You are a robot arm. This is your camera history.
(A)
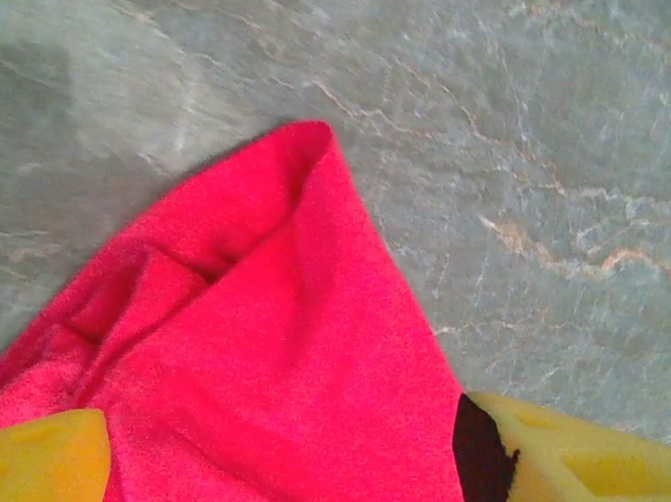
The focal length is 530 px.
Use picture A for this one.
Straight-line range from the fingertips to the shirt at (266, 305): 8.1 cm.
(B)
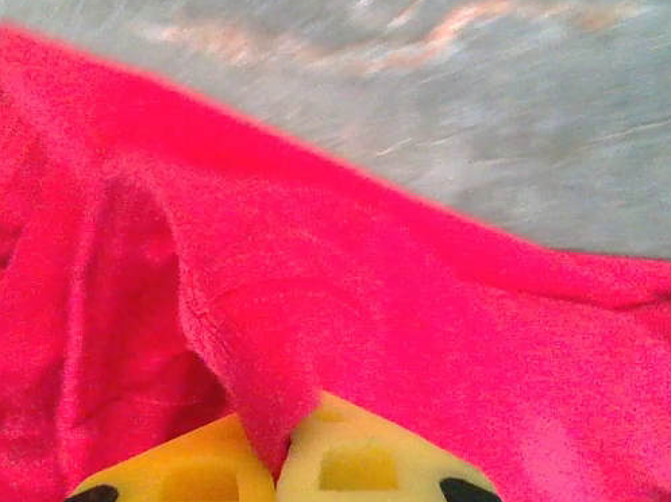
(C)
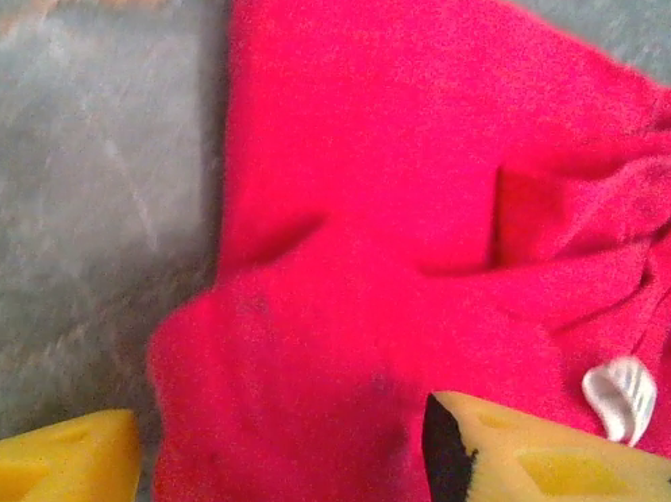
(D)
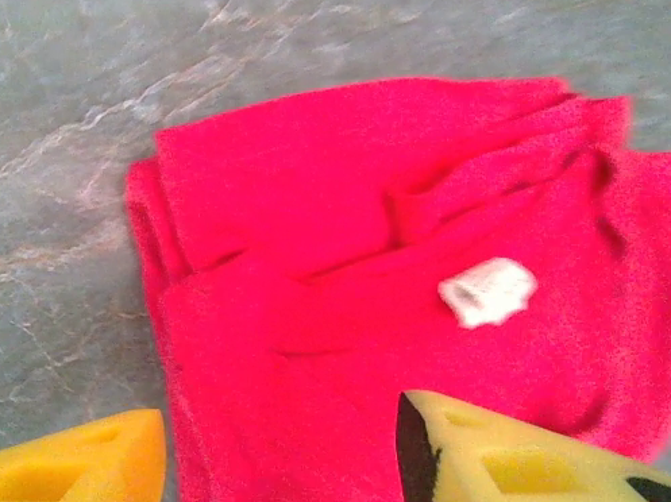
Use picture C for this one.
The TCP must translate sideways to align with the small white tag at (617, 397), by 8.2 cm to the right.
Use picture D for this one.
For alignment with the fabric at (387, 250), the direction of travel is right.
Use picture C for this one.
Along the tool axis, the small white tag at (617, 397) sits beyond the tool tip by 2.9 cm.
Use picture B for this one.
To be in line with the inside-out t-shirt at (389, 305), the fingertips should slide 3.6 cm to the right.
